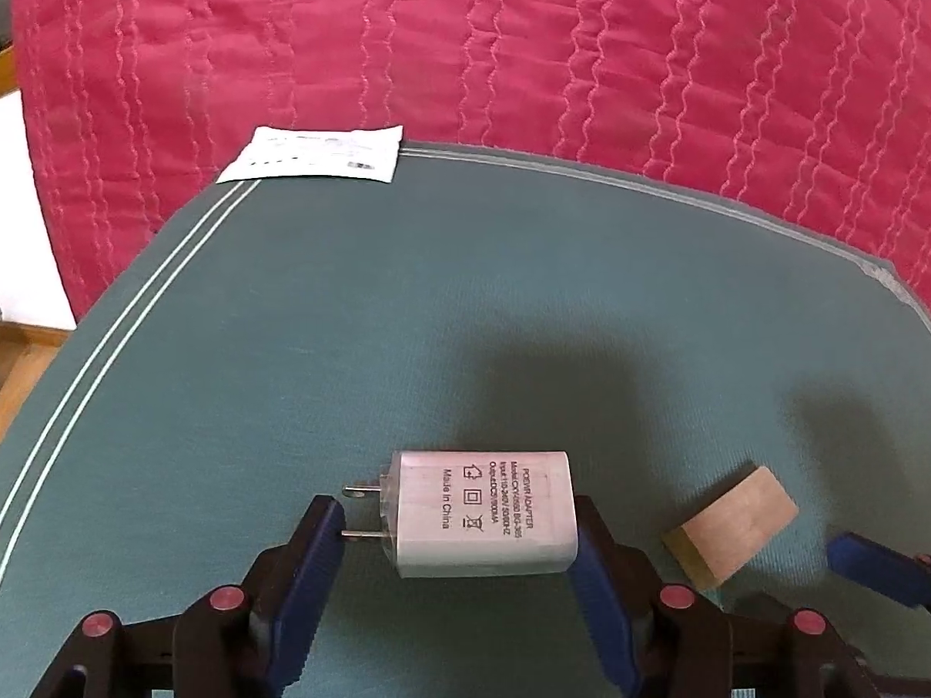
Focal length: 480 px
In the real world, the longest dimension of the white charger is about 4.7 cm.
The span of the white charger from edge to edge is 3.1 cm.
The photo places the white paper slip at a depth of 36.3 cm.
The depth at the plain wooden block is 15.1 cm.
